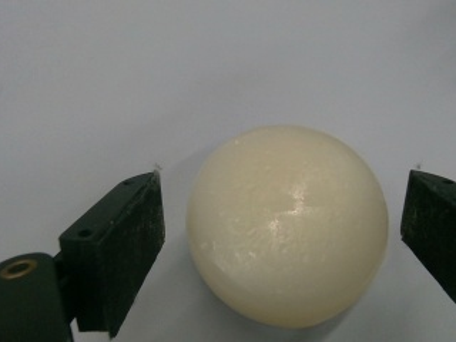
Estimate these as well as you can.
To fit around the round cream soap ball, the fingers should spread 2.5 in.
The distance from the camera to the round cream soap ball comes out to 3.7 in.
